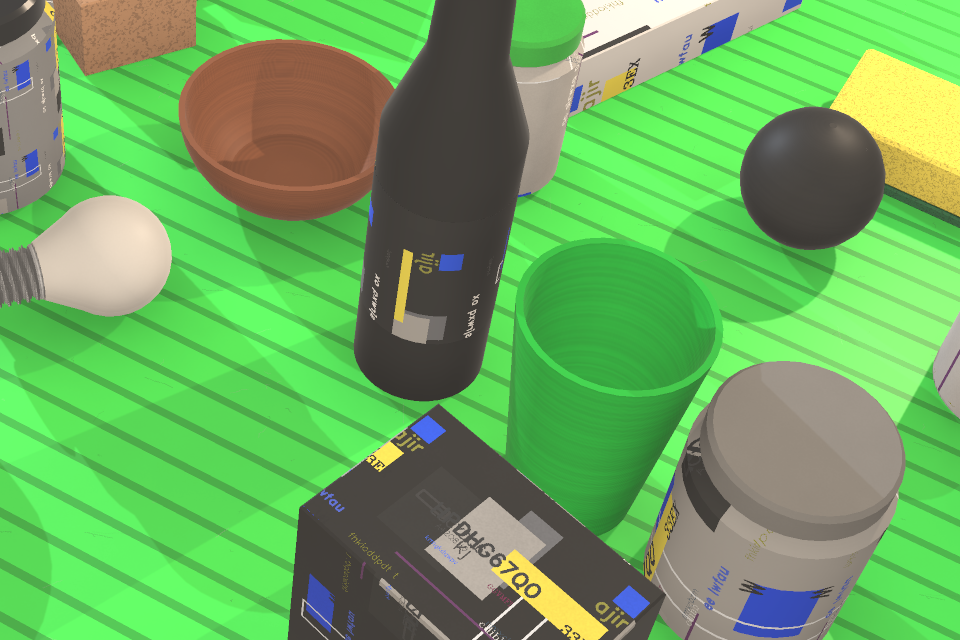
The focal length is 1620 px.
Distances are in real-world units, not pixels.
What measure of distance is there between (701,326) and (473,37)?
0.15 m

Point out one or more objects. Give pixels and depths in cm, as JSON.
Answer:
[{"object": "jar", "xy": [774, 505], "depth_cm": 58.3}, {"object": "cup", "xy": [611, 342], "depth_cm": 68.4}]

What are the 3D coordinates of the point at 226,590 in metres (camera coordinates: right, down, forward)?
(-0.102, 0.109, 0.651)

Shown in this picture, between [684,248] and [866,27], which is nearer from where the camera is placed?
[684,248]

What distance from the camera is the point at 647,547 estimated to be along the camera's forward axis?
0.68m

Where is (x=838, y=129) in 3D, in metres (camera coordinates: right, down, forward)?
(0.173, -0.092, 0.781)

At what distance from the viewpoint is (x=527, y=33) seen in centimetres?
74.7

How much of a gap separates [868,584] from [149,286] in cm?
33.8

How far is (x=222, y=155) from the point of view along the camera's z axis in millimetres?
801

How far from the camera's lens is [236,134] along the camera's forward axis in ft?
2.66

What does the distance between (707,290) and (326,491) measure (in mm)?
209

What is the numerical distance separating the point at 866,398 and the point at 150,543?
11.49 inches

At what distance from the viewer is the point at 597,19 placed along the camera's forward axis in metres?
0.86

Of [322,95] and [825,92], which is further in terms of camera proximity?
[825,92]

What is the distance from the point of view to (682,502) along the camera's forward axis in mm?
623

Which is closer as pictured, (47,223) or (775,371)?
(775,371)

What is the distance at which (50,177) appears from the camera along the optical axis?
30.31 inches

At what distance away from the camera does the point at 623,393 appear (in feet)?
1.96
